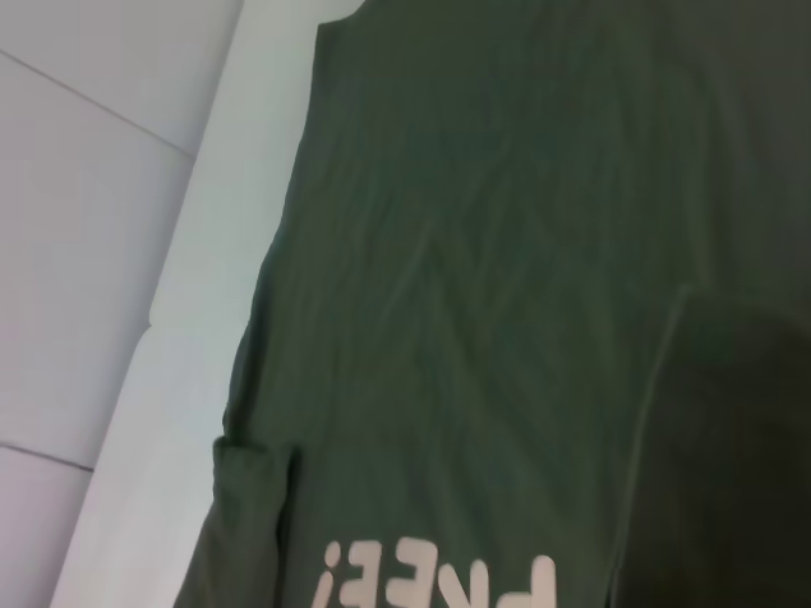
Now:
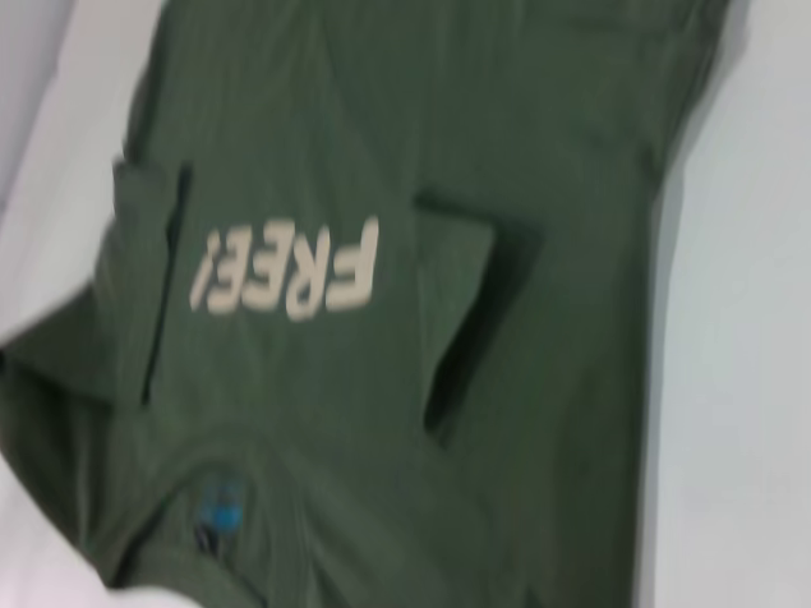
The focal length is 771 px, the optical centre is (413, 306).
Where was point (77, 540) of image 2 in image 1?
out of view
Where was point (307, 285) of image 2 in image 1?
out of view
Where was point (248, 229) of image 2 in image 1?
[377, 546]
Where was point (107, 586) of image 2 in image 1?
out of view
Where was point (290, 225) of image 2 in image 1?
[431, 550]
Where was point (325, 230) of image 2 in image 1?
[479, 565]
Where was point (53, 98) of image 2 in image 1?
[146, 351]
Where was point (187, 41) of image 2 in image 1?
[292, 305]
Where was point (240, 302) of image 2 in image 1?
out of view
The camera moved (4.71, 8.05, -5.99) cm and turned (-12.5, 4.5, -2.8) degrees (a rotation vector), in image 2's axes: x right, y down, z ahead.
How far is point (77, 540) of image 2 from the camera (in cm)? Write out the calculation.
In image 1: out of view, so can't triangulate
Estimated depth ≈ 48.6 cm
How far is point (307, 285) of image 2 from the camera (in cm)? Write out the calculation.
In image 1: out of view, so can't triangulate
Estimated depth ≈ 42.9 cm
